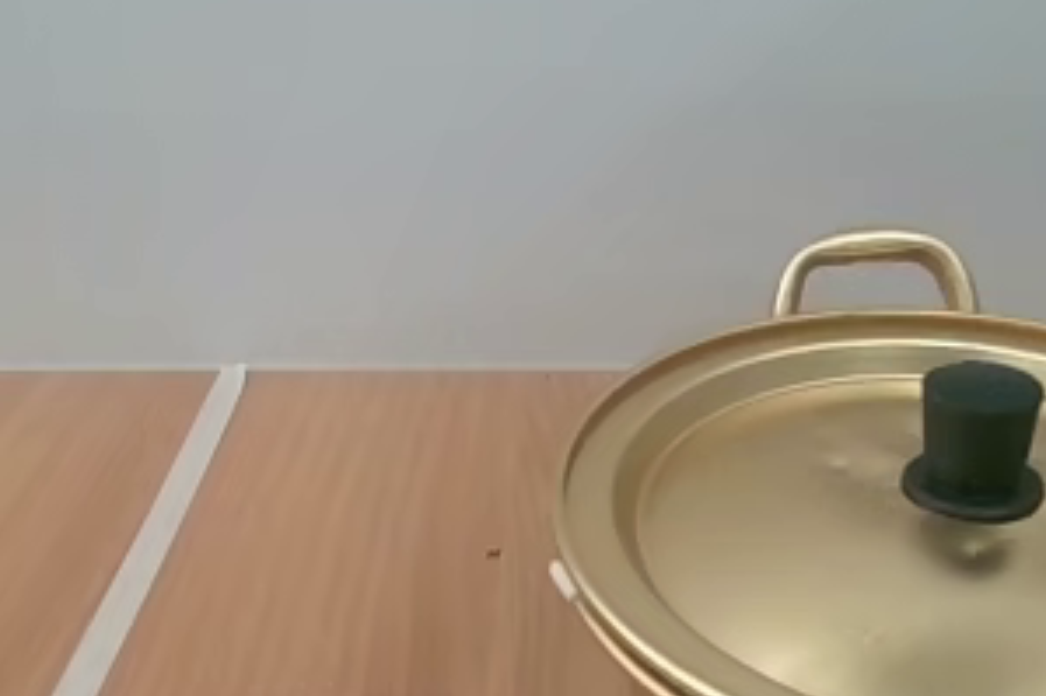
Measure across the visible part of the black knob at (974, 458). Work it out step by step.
True span ≈ 3.3 cm
Edges: (974, 361), (974, 519)
Apparent span = 519 − 361 = 158 px
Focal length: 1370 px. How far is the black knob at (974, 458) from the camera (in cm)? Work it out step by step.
Distance = focal length × true span / apparent span = 1370 × 3.3 / 158 = 28.6 cm
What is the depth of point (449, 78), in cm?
44.7
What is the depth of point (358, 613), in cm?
37.8
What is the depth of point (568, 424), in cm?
46.5
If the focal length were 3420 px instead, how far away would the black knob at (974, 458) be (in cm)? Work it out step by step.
Distance = focal length × true span / apparent span = 3420 × 3.3 / 158 = 71.4 cm
